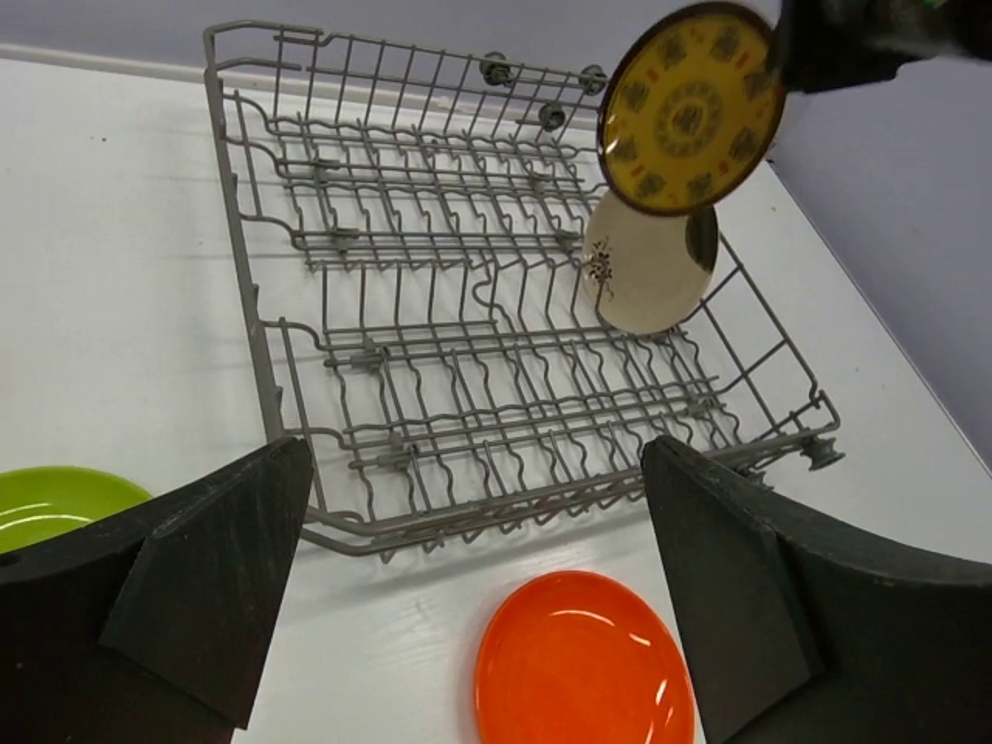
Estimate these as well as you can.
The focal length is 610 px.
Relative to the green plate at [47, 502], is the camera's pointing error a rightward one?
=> Yes.
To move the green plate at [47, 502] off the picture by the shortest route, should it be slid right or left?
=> Left.
